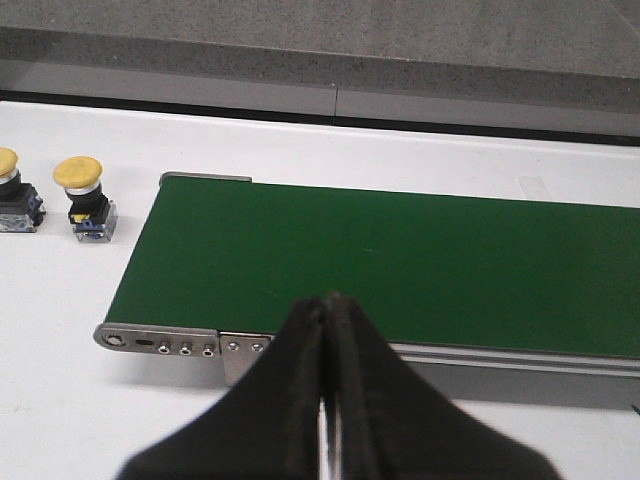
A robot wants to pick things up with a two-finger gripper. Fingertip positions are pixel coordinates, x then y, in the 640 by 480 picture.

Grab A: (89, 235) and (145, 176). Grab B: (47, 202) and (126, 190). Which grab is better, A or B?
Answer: B

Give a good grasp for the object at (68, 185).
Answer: [[50, 206], [122, 186]]

